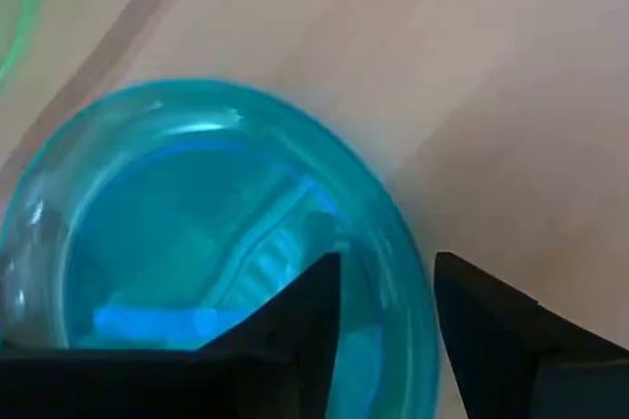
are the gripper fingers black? Yes, the gripper fingers are black.
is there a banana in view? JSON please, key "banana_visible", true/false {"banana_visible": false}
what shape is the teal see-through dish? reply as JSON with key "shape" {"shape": "round"}
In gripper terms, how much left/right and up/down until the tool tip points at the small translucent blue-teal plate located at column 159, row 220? Left by 0.08 m, up by 0.00 m.
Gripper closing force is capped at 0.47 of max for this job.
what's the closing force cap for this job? 0.47 of max
